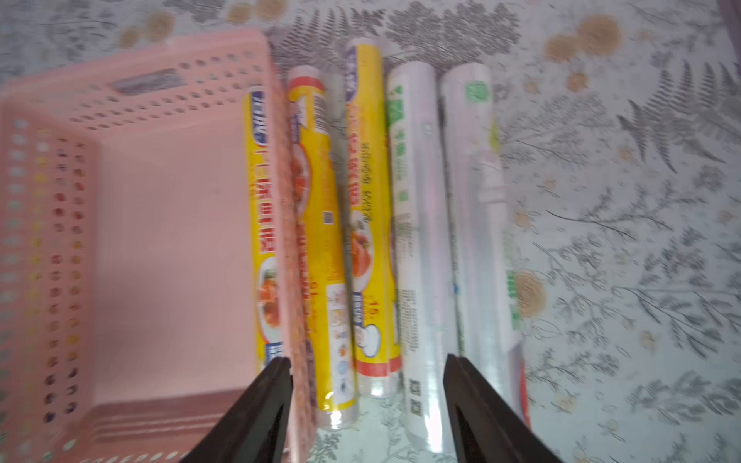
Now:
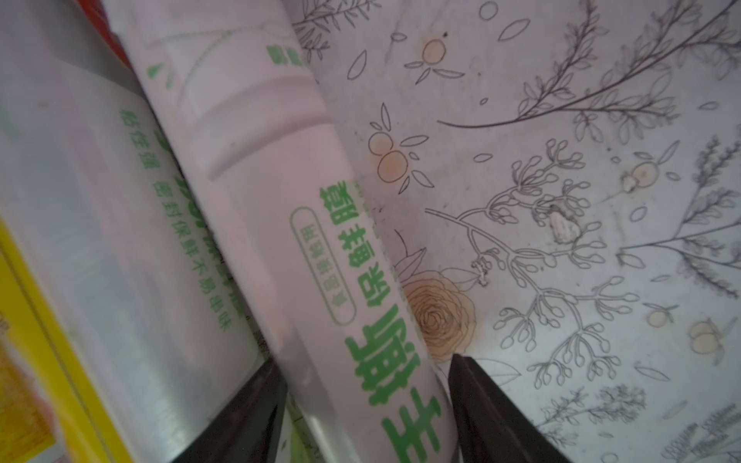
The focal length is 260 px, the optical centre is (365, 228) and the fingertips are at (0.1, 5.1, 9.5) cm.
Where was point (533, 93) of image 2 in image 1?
[584, 213]
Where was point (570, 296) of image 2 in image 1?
[590, 302]
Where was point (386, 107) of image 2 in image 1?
[525, 197]
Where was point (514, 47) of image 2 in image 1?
[579, 194]
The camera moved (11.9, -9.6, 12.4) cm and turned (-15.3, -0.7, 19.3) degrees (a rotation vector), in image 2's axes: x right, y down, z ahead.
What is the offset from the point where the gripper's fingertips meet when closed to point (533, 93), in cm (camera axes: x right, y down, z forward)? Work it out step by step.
Match in image 1: (584, 213)
Lens distortion: small
Corrected for the turn = (584, 213) rotated by (15.3, 0.7, -19.3) degrees = (579, 59)
Parallax in x = 579 - 533 = 46 px
Pixels from centre = 579 - 365 = 214 px
Depth = (focal length · move right - pixels from centre · move ahead) / parallax = (260 · 11.9 - 214 · 12.4) / 46 = (3094 - 2653.6) / 46 = 440.4 / 46 = 9.6 cm
Right of the camera ≈ 6.2 cm
Down from the camera ≈ -4.6 cm
From the fingertips = (right, down, depth) - fingertips = (6.2, -4.6, 9.6) - (0.1, 5.1, 9.5) = (6.1, -9.7, 0.1) cm
If I closed now, would that point be between the fingertips? no
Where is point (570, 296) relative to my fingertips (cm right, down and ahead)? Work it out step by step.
Match in image 1: (590, 302)
Lens distortion: small
Corrected for the turn = (590, 302) rotated by (15.3, 0.7, -19.3) degrees = (596, 154)
Parallax in y = 154 - 296 = -142 px
Pixels from centre = 154 - 228 = -74 px
Depth = (focal length · move down - pixels from centre · move ahead) / parallax = (260 · (-9.6) - (-74) · 12.4) / (-142) = (-2496 - (-917.6)) / (-142) = -1578.4 / (-142) = 11.1 cm
Right of the camera ≈ 8.8 cm
Down from the camera ≈ 2.7 cm
From the fingertips = (right, down, depth) - fingertips = (8.8, 2.7, 11.1) - (0.1, 5.1, 9.5) = (8.7, -2.4, 1.6) cm
If I closed now, would that point be between the fingertips? no
